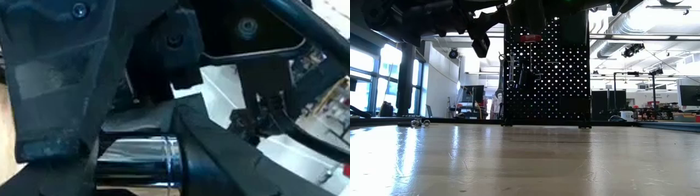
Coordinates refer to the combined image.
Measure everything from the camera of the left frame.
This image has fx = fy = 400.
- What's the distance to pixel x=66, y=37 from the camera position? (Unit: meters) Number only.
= 0.108
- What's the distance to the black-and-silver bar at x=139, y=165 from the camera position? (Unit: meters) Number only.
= 0.095
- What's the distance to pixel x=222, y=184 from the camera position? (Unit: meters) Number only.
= 0.075
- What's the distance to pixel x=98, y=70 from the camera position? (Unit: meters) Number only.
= 0.093
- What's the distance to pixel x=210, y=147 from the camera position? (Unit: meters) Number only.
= 0.083
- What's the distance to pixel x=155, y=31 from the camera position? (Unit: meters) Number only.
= 0.156
